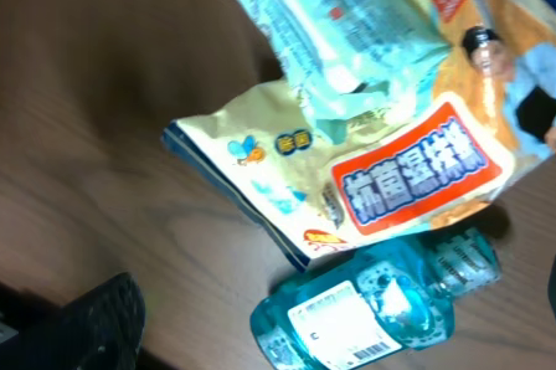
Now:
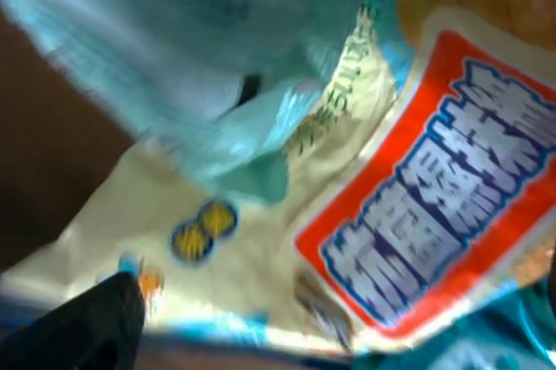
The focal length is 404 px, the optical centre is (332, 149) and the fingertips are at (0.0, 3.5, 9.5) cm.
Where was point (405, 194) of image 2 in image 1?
[395, 168]
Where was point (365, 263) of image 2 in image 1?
[362, 192]
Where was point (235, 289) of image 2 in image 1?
[296, 176]
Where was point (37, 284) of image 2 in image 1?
[197, 132]
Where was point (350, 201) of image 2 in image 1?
[367, 161]
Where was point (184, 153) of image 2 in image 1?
[310, 101]
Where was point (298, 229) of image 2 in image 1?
[336, 162]
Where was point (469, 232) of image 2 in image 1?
[418, 196]
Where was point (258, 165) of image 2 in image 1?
[334, 123]
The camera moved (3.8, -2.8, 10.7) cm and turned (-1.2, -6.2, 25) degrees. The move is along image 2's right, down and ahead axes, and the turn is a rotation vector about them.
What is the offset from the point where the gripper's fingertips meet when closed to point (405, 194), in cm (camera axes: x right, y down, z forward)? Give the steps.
Same point in image 1: (395, 168)
Lens distortion: small
Corrected for the turn = (395, 168) rotated by (1.2, 6.2, -25) degrees = (440, 122)
Disparity in y = 122 - 194 = -72 px
Pixels from centre = 122 - 149 = -27 px
Depth = (focal length * move down - pixels from centre * move ahead) / disparity = (404 * (-2.8) - (-27) * 10.7) / (-72) = (-1131.2 - (-288.9)) / (-72) = -842.3 / (-72) = 11.7 cm
Right of the camera = (x - centre x) * depth / focal length = (405 - 332) * 11.7 / 404 = 2.1 cm
Down from the camera = (y - centre y) * depth / focal length = (194 - 149) * 11.7 / 404 = 1.3 cm
Offset = (right, down, depth) - fingertips = (2.1, 1.3, 11.7) - (0.0, 3.5, 9.5) = (2.1, -2.2, 2.2) cm
If I closed now, would that point be between the fingertips? no
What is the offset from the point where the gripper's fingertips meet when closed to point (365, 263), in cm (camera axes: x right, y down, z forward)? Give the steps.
Same point in image 1: (362, 192)
Lens distortion: small
Corrected for the turn = (362, 192) rotated by (1.2, 6.2, -25) degrees = (419, 158)
Disparity in y = 158 - 263 = -105 px
Pixels from centre = 158 - 149 = 9 px
Depth = (focal length * move down - pixels from centre * move ahead) / disparity = (404 * (-2.8) - 9 * 10.7) / (-105) = (-1131.2 - 96.3) / (-105) = -1227.5 / (-105) = 11.7 cm
Right of the camera = (x - centre x) * depth / focal length = (365 - 332) * 11.7 / 404 = 1.0 cm
Down from the camera = (y - centre y) * depth / focal length = (263 - 149) * 11.7 / 404 = 3.3 cm
Offset = (right, down, depth) - fingertips = (1.0, 3.3, 11.7) - (0.0, 3.5, 9.5) = (1.0, -0.2, 2.2) cm
If I closed now, would that point be between the fingertips? no
